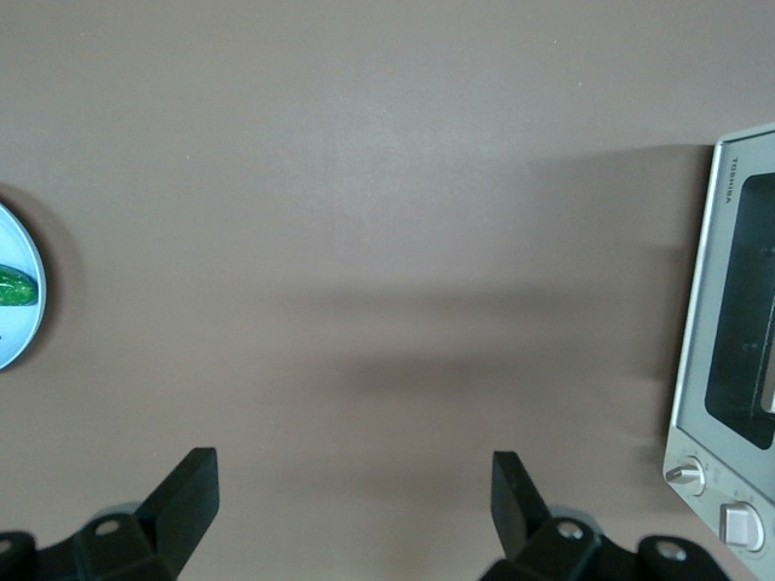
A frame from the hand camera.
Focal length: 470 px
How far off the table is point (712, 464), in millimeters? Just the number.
101
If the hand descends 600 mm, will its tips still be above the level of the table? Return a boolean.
False.
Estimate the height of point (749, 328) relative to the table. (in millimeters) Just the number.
51
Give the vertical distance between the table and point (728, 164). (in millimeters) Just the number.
37
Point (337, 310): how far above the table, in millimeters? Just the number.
0
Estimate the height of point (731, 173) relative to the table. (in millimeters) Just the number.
42
